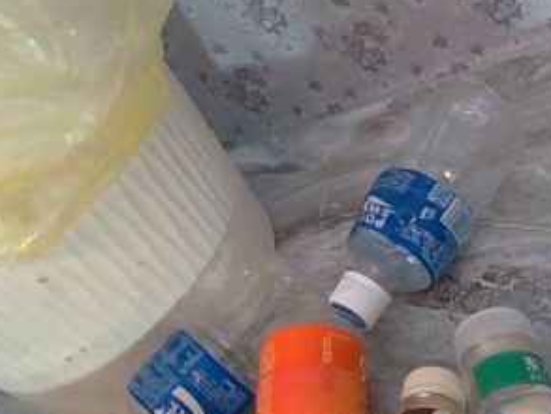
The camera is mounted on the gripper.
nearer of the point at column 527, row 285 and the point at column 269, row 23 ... the point at column 527, row 285
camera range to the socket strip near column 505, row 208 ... socket strip not found
